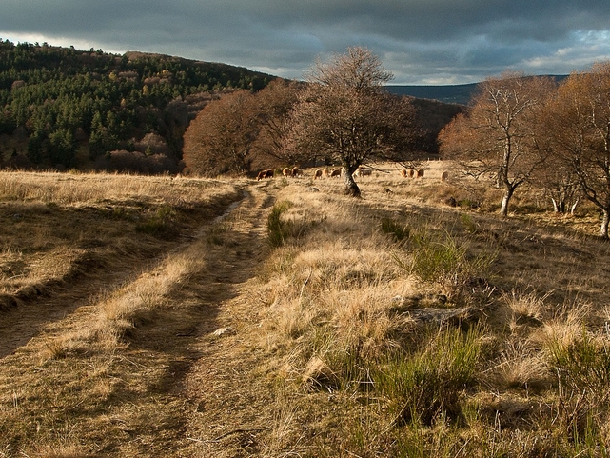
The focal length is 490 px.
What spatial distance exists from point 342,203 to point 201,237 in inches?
320

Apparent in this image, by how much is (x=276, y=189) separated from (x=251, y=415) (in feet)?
97.4

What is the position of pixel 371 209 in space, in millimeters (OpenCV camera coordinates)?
(3197, -937, 22767)

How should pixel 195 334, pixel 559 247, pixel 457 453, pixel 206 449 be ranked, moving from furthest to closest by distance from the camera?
1. pixel 559 247
2. pixel 195 334
3. pixel 206 449
4. pixel 457 453

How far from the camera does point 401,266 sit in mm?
9875

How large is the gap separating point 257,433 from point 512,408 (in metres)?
2.47

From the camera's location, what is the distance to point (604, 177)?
30680mm

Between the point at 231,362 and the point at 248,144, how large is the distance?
61.1 metres

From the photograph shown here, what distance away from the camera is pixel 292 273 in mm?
10261

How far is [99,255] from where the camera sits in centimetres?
1311

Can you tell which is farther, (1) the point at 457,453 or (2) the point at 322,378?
(2) the point at 322,378

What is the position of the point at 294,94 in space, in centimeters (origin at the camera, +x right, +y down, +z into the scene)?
(-122, -1903, 6846)

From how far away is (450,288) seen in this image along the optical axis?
8.36 m

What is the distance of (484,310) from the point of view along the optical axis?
303 inches

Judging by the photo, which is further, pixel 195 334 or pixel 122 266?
pixel 122 266

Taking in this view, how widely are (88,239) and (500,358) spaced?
11.7 m

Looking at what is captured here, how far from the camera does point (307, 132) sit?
2950cm

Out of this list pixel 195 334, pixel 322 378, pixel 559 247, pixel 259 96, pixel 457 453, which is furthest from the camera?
pixel 259 96

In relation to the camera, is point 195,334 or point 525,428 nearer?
point 525,428

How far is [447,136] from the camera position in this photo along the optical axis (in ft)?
234

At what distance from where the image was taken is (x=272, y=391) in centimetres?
580

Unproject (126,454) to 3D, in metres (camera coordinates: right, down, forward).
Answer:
(-1.43, 1.84, 4.65)

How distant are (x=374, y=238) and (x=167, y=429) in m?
9.42
